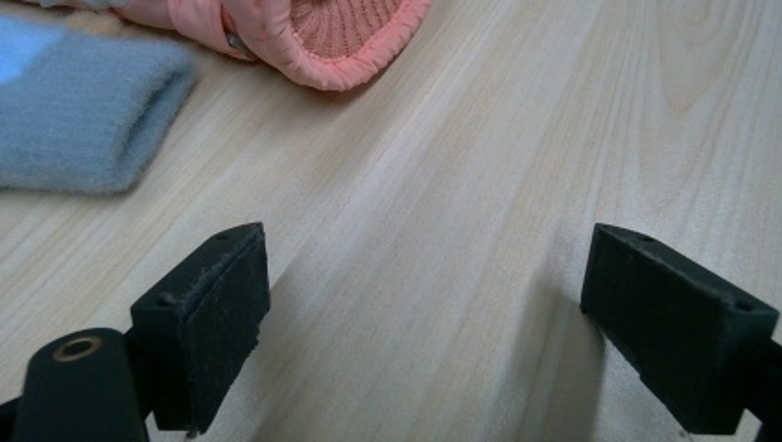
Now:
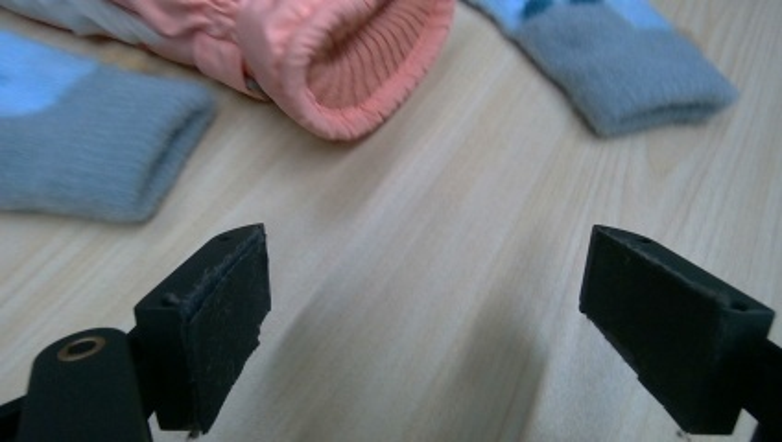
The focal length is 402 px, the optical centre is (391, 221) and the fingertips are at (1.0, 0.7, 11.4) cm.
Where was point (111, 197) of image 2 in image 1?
[86, 164]
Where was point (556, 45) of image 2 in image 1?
out of view
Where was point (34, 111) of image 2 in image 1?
out of view
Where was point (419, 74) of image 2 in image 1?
[413, 23]
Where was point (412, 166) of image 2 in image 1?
[412, 118]
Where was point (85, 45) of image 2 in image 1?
[54, 16]
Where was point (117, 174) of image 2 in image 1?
[90, 138]
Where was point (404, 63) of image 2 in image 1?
[397, 11]
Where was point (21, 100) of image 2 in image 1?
out of view
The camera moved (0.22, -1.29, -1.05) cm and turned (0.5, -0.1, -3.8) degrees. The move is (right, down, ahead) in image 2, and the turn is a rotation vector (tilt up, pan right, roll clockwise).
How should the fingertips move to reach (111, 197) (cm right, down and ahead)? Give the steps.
In image 1: (86, 164)
Lens distortion: small
With the camera's turn undone = (86, 164) rotated by (-0.5, 0.1, 3.8) degrees = (92, 148)
Parallax in y = 148 - 197 = -49 px
Pixels from centre = 148 - 221 = -73 px
Depth = (focal length * move down - pixels from centre * move ahead) / parallax = (402 * (-1.29) - (-73) * (-1.05)) / (-49) = (-518.58 - 76.65) / (-49) = -595.23 / (-49) = 12.1 cm
Right of the camera = (x - centre x) * depth / focal length = (111 - 391) * 12.1 / 402 = -8.4 cm
Down from the camera = (y - centre y) * depth / focal length = (197 - 221) * 12.1 / 402 = -0.7 cm
From the fingertips = (right, down, depth) - fingertips = (-8.4, -0.7, 12.1) - (1.0, 0.7, 11.4) = (-9.4, -1.4, 0.7) cm
Would closing now pinch that exact spot? no
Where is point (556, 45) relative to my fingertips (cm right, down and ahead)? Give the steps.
In image 1: out of view, so can't triangulate
Depth by eye ~ 16.4 cm
Right of the camera = (x - centre x) * depth / focal length = (556 - 391) * 16.4 / 402 = 6.7 cm
Down from the camera = (y - centre y) * depth / focal length = (45 - 221) * 16.4 / 402 = -7.2 cm
From the fingertips = (right, down, depth) - fingertips = (6.7, -7.2, 16.4) - (1.0, 0.7, 11.4) = (5.7, -7.9, 5.0) cm
Would closing now pinch that exact spot? no
